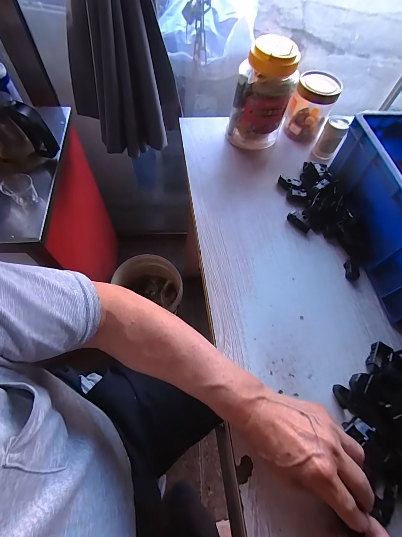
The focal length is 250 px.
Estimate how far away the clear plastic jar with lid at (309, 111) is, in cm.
55.0
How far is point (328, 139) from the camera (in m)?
0.521
